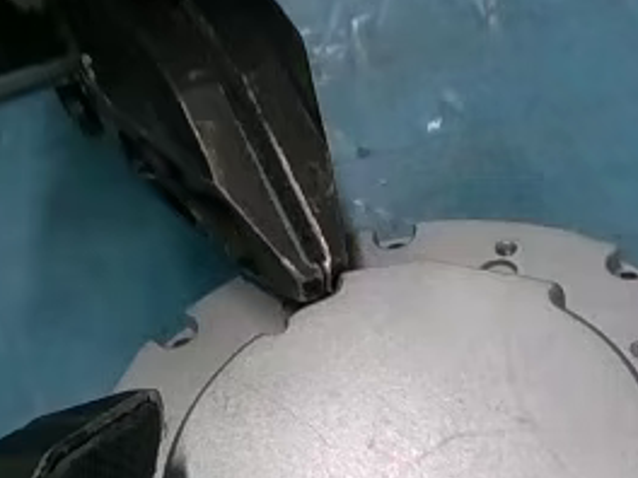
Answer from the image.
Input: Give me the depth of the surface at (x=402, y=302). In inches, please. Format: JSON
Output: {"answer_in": 4.5}
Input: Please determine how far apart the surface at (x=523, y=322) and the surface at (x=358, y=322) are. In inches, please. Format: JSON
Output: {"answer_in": 0.8}
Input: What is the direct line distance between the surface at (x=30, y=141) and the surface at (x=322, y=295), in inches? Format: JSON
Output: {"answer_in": 5.2}
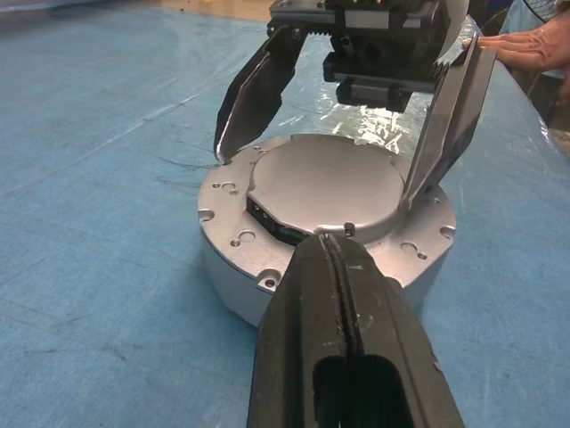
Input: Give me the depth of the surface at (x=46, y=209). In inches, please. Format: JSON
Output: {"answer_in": 6.6}
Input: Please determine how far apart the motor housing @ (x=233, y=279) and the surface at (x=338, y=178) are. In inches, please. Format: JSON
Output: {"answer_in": 2.1}
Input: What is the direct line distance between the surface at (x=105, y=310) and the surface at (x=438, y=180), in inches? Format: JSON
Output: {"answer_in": 5.2}
